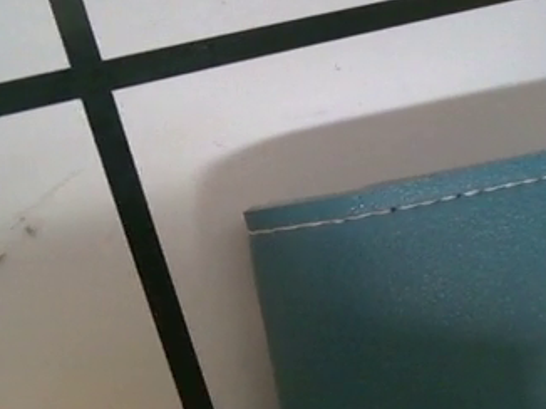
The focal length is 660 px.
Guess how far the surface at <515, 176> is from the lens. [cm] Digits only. 8.7
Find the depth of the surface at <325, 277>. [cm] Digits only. 8.3
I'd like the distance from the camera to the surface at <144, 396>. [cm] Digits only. 9.1
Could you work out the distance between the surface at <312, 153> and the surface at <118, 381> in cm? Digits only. 4.1
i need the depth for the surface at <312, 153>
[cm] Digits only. 9.7
